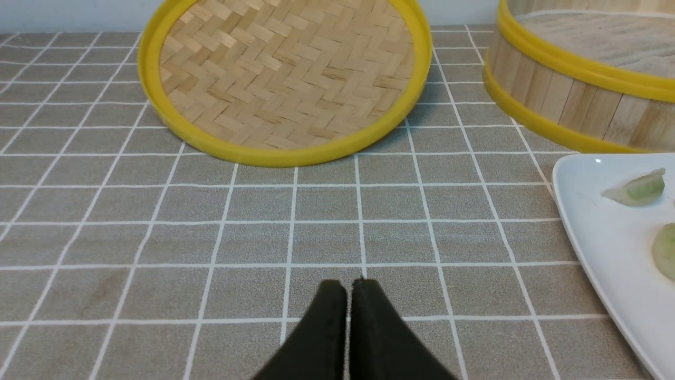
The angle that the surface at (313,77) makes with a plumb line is 74 degrees.
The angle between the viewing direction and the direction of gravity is 49 degrees.
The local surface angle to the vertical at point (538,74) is 2 degrees.
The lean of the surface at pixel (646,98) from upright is 1 degree.
